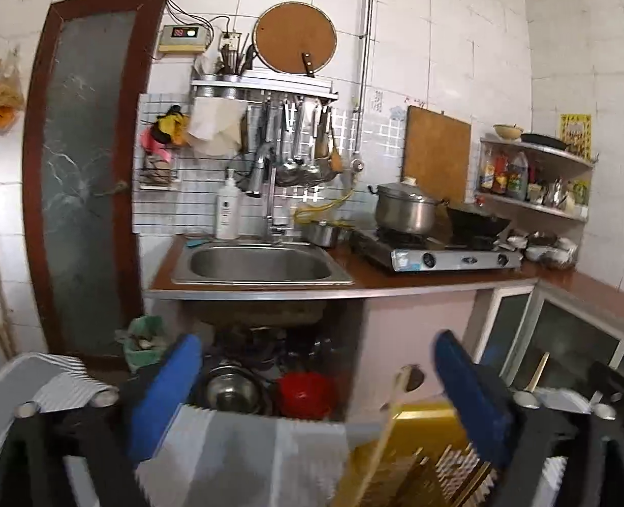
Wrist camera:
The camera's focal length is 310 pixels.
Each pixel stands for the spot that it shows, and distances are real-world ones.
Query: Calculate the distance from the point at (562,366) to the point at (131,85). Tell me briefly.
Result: Around 2.245 m.
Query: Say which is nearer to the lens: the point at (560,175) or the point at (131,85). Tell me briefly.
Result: The point at (131,85) is nearer the lens.
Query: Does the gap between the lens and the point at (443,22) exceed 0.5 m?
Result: Yes
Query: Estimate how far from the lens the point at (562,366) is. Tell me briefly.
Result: 1.013 m from the camera.
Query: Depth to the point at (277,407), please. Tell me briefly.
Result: 1.084 m, roughly.
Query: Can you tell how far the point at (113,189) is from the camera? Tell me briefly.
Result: 1.129 m, roughly.
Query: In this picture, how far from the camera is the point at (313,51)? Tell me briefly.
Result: The depth is 1.164 m.
